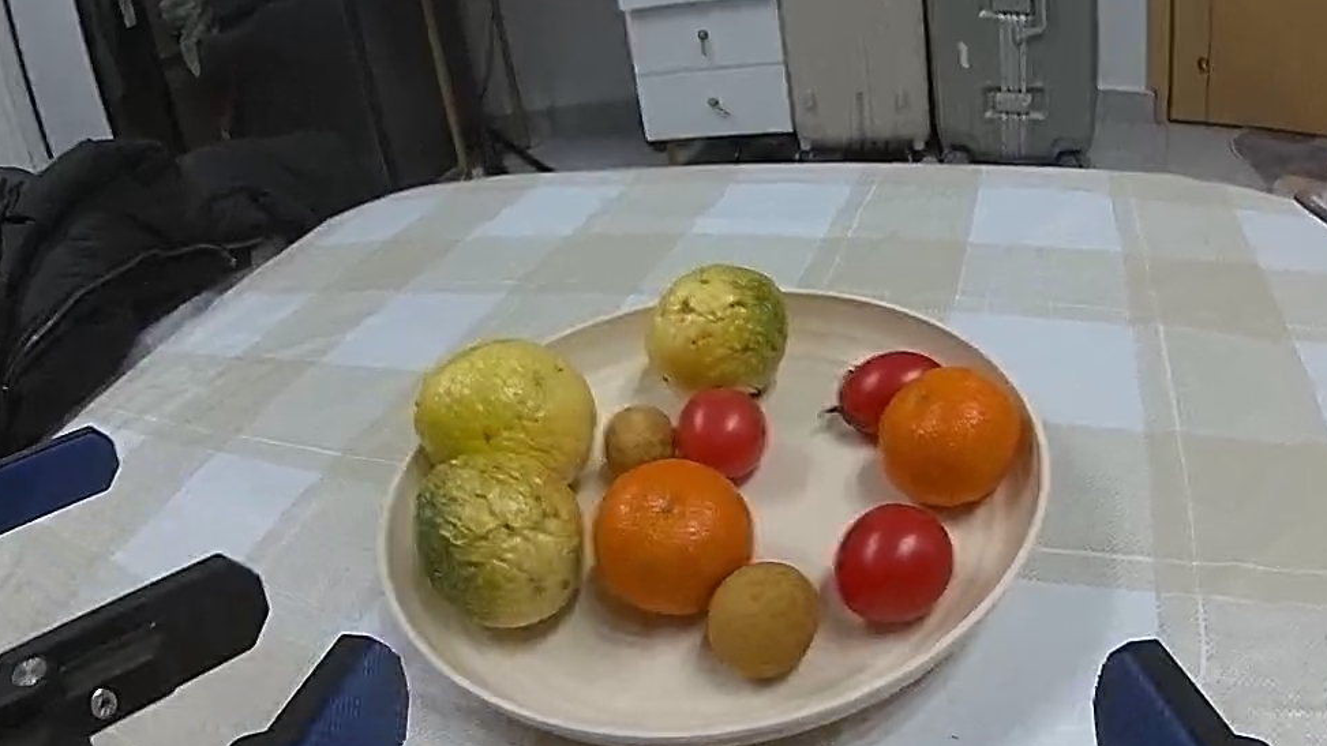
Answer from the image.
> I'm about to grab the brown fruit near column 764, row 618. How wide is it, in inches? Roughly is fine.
roughly 1in
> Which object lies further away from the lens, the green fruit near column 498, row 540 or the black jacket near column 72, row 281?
The black jacket is farther.
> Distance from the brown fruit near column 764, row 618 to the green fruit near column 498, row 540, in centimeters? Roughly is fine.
Around 7cm, point to point.
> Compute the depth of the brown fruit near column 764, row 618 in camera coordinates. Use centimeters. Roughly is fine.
About 19cm from the camera.
